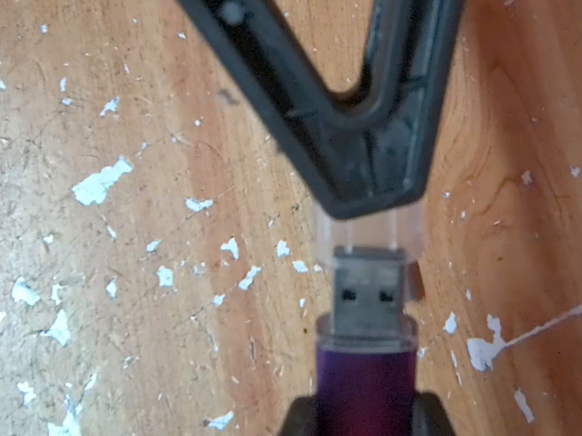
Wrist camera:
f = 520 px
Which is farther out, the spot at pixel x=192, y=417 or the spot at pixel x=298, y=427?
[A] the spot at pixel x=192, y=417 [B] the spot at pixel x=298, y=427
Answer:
A
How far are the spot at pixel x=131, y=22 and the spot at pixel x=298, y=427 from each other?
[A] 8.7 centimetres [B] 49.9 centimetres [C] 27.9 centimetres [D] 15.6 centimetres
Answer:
D
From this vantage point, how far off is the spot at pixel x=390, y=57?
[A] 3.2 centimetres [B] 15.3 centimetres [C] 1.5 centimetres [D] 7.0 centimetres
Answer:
D
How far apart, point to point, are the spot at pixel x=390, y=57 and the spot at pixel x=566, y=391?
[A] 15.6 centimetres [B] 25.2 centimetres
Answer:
A
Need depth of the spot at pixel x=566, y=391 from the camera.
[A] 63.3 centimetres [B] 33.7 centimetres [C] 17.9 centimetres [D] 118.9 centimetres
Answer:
C
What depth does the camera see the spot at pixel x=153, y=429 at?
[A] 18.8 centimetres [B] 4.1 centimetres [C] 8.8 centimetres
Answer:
A
